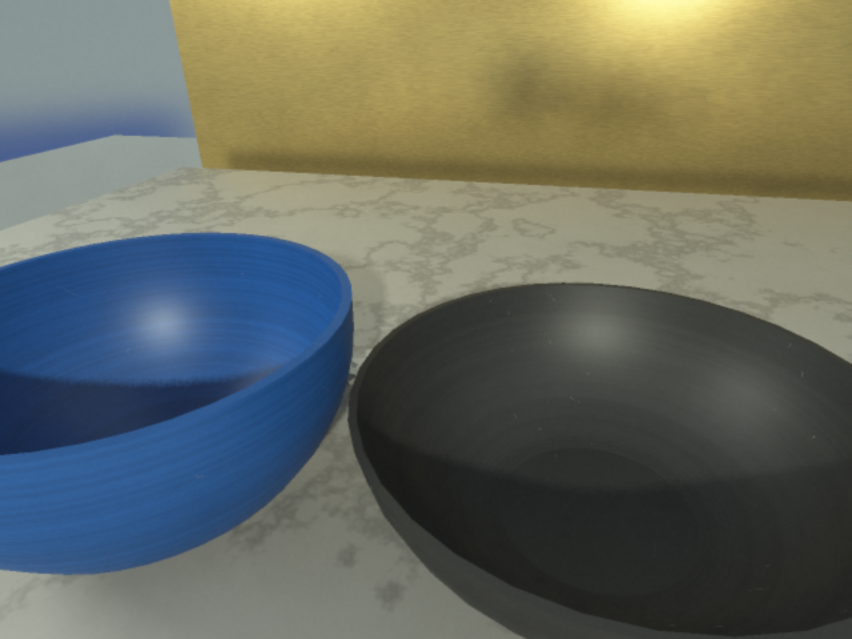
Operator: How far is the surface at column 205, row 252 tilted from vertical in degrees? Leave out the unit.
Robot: 1
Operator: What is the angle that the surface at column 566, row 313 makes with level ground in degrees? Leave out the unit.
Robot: 69
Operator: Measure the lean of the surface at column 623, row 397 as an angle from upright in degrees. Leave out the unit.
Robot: 47
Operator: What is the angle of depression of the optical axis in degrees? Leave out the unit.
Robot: 28
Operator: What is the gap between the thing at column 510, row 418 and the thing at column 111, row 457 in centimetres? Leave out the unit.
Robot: 0.3
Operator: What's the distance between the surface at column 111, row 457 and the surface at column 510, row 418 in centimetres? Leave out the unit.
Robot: 17.7
